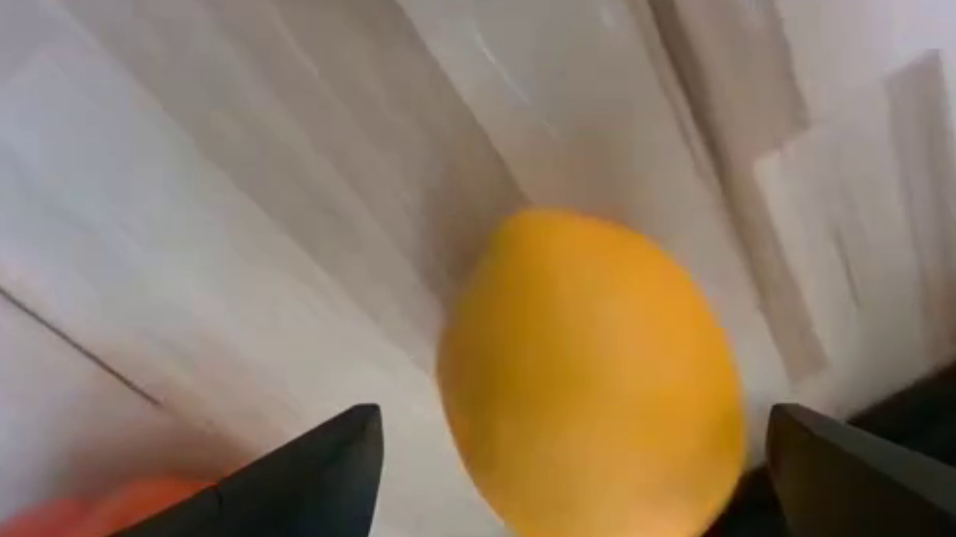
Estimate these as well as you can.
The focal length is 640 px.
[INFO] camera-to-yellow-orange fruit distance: 102 mm
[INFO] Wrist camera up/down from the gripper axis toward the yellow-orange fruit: up
